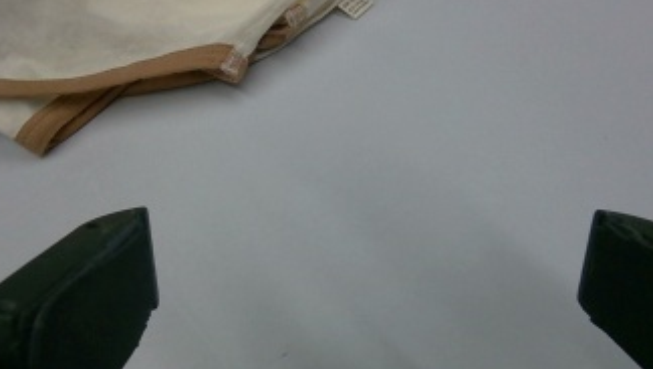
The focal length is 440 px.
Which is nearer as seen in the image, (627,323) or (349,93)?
(627,323)

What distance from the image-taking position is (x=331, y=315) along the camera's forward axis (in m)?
0.15

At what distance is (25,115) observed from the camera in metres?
0.21

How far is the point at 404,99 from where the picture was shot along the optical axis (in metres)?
0.21

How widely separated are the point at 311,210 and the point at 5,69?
19.9 cm

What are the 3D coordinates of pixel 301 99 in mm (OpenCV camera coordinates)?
(-12, -41, 215)

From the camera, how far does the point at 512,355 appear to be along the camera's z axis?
0.464 ft

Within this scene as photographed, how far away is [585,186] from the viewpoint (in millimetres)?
177

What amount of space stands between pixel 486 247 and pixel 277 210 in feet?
0.27

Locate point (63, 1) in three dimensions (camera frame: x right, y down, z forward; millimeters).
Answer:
(-168, -117, 283)

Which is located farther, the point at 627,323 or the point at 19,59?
the point at 19,59

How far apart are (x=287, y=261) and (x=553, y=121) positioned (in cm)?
13.5

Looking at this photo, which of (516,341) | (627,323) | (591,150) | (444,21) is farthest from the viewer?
(444,21)

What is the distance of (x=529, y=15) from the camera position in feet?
0.80

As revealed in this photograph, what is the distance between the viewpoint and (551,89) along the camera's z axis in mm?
210

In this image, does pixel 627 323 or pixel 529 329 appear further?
pixel 529 329

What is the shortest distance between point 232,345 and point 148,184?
0.272 ft

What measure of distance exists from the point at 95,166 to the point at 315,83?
11.0 centimetres

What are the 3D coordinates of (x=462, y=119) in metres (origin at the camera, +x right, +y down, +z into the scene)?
(0.063, -0.030, 0.202)

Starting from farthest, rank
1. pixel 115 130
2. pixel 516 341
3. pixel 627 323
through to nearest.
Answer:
pixel 115 130
pixel 516 341
pixel 627 323

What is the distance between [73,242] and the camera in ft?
0.24

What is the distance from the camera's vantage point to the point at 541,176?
18.2cm

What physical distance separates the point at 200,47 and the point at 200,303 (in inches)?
4.75
